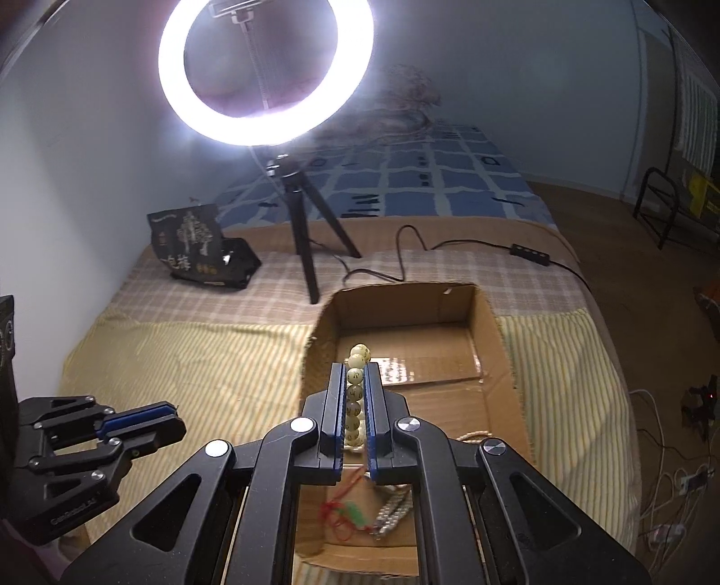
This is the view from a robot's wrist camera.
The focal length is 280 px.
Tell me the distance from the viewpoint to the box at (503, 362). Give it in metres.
0.215
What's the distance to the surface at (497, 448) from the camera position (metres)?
0.064
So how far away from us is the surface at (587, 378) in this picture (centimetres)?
22.3
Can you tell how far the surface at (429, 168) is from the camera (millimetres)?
723
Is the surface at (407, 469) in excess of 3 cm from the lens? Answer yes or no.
Yes
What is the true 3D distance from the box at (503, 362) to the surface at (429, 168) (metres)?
0.675
